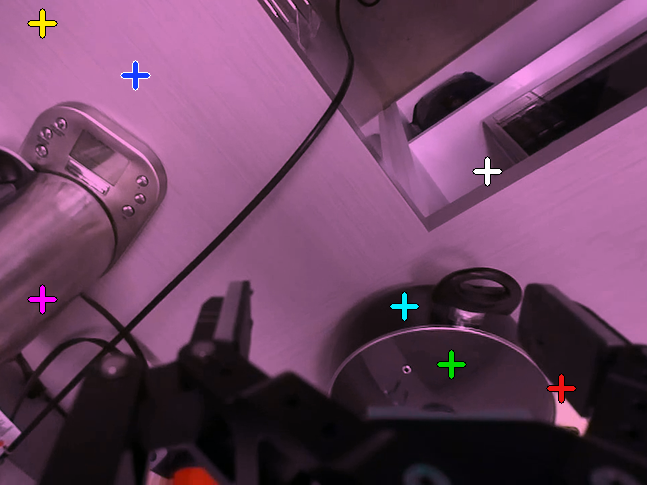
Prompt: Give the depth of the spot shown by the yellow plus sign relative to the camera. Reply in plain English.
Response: Relative to the camera, the spot shown by the yellow plus sign sits at a depth of 52.6 centimetres.

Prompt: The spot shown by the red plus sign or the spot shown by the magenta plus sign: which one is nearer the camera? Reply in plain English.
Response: Of the spot shown by the red plus sign and the spot shown by the magenta plus sign, nearest the camera position is the spot shown by the red plus sign.

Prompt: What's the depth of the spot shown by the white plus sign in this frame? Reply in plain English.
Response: The range from the camera to the spot shown by the white plus sign is 98.5 centimetres.

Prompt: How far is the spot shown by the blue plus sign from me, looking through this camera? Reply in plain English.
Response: The spot shown by the blue plus sign sits 54.3 centimetres from the camera.

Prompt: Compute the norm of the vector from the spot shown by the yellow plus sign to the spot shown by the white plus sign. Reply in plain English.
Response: distance from the spot shown by the yellow plus sign to the spot shown by the white plus sign is roughly 78.3 centimetres

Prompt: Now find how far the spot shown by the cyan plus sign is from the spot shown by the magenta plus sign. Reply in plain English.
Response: The distance separating the spot shown by the magenta plus sign and the spot shown by the cyan plus sign is roughly 39.1 centimetres.

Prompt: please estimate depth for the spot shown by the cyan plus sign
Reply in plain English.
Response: Measured from the camera, the spot shown by the cyan plus sign is 57.5 centimetres away.

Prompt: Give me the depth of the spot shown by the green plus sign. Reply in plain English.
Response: The spot shown by the green plus sign lies at roughly 61.8 centimetres from the camera.

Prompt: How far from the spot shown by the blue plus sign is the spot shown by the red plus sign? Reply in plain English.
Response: Straight-line distance, the spot shown by the red plus sign to the spot shown by the blue plus sign: 53.7 centimetres.

